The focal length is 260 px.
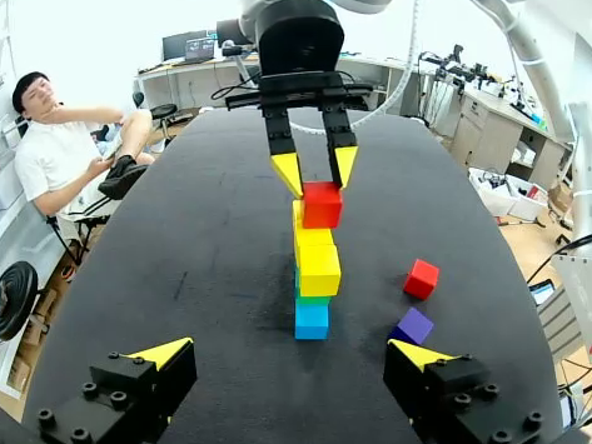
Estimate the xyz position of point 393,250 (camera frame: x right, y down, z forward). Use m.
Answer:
(0.130, 0.036, 0.331)

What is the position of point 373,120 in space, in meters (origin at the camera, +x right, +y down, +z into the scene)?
(0.220, -0.291, 0.690)

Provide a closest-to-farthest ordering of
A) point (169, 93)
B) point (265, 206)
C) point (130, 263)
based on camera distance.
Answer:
point (130, 263), point (265, 206), point (169, 93)

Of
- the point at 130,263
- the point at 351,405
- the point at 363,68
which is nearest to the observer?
the point at 351,405

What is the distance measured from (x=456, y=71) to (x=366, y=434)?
243.1 centimetres

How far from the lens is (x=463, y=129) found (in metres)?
1.741

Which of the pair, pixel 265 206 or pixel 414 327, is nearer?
pixel 414 327

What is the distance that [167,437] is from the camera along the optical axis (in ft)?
0.508

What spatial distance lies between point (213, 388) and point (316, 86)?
0.290 meters

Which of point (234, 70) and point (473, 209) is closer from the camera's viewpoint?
point (473, 209)

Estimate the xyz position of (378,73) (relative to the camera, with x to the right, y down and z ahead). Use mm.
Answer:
(900, -1646, 2457)

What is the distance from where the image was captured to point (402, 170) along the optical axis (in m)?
0.488

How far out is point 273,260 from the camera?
1.032ft

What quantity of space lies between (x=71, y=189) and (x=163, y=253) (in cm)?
100.8

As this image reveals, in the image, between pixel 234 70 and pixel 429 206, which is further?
pixel 234 70

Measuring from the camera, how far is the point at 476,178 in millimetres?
1600

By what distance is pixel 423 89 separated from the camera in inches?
91.42

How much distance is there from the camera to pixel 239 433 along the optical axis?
168 millimetres

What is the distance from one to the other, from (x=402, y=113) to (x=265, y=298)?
10.253 feet

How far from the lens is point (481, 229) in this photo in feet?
1.217

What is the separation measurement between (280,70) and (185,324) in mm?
267

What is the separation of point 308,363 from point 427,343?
0.426ft

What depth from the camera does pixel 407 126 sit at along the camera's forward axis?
2.228 feet
